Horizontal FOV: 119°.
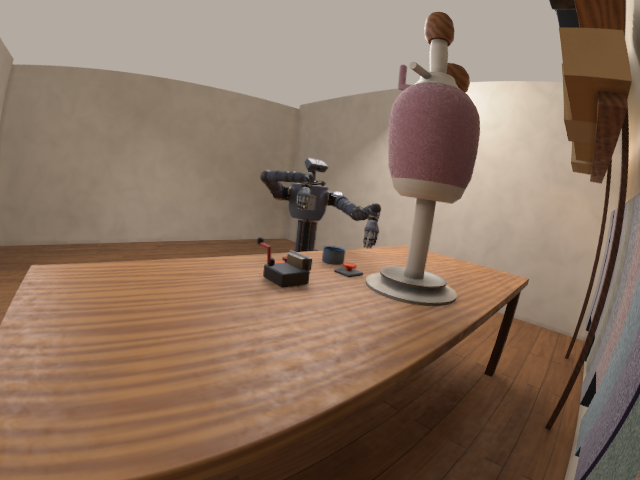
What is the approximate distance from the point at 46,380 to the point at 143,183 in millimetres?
4996

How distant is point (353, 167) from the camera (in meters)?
5.225

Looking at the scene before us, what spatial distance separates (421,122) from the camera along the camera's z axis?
1095mm

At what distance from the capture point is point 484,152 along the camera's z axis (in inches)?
137.15

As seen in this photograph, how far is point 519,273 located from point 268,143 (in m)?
5.091

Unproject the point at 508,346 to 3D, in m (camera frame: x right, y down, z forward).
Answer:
(1.826, 1.032, 2.464)

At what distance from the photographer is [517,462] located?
1078mm

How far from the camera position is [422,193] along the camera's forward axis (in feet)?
3.890

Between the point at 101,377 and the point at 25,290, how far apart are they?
61.5 centimetres

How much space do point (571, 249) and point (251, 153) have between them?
219.62 inches

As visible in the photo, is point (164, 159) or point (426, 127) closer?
point (426, 127)

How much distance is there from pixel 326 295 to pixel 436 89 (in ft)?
3.081

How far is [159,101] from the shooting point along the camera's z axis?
439.3 centimetres

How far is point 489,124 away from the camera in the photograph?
338.8 cm

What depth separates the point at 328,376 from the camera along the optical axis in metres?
0.644

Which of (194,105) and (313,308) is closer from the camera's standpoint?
(313,308)

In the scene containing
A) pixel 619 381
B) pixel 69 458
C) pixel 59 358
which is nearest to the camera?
pixel 69 458

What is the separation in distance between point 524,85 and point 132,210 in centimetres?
616.3

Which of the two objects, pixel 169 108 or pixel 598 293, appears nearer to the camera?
pixel 598 293

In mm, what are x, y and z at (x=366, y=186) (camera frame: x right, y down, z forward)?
(775, -891, 5023)

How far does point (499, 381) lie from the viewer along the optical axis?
1885mm

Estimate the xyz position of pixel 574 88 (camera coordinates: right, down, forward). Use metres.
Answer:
(1.013, -0.603, 0.817)

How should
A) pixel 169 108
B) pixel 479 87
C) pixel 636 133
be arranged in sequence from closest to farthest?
pixel 636 133, pixel 479 87, pixel 169 108
